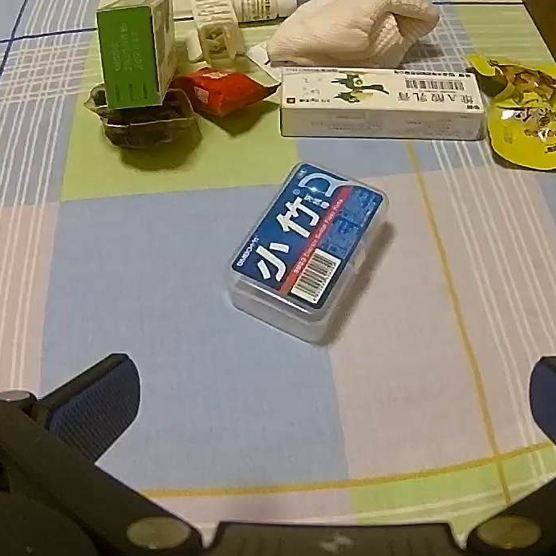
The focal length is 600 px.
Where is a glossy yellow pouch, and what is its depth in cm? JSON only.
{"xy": [543, 108], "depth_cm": 38.0}
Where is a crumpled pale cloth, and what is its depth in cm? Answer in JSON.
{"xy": [351, 28], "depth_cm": 37.0}
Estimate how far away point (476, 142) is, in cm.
38.4
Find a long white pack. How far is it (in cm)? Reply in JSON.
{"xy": [383, 102], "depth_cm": 36.2}
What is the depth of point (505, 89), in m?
0.38
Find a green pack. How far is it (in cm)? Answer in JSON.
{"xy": [133, 52], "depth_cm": 29.7}
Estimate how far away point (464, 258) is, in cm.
33.1
